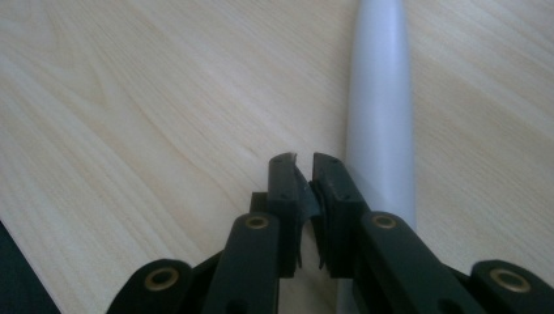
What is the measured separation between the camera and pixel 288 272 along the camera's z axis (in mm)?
74

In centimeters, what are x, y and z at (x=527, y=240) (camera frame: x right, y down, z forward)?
(9.8, 3.3, 11.1)

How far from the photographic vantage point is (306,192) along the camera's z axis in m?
0.09

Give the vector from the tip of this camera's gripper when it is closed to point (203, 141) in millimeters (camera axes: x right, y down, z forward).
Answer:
(-42, -13, 15)

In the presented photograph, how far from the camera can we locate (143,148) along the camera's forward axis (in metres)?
0.13

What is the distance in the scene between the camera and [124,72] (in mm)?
142

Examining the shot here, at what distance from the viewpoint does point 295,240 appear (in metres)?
0.07

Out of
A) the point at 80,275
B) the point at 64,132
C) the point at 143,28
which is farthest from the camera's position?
the point at 143,28

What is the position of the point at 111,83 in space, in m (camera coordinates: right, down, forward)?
(-0.082, -0.036, 0.140)

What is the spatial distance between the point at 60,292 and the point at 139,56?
0.11 meters

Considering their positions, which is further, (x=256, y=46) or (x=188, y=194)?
(x=256, y=46)

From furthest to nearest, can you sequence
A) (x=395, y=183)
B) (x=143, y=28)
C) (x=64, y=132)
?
(x=143, y=28) > (x=64, y=132) > (x=395, y=183)

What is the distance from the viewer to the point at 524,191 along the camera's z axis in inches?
4.61

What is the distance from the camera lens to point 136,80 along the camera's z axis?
140 millimetres

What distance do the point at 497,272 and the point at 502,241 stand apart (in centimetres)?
7.3

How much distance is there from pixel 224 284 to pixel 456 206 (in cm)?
10.5

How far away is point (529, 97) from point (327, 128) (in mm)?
97

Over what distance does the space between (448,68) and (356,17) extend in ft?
0.17

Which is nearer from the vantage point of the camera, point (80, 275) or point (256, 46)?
point (80, 275)

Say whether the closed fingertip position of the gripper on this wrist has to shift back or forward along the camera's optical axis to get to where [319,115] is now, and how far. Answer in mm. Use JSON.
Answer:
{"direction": "forward", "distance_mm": 19}

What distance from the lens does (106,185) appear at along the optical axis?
0.12 meters

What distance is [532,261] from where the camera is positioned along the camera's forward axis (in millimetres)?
108

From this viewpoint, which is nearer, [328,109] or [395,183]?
[395,183]

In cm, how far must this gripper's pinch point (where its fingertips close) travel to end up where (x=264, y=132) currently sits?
2.8

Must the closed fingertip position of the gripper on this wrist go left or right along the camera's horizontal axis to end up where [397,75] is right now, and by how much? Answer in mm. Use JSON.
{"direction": "right", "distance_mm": 35}

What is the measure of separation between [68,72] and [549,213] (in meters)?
0.23

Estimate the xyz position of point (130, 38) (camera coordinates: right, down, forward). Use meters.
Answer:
(-0.078, -0.063, 0.149)
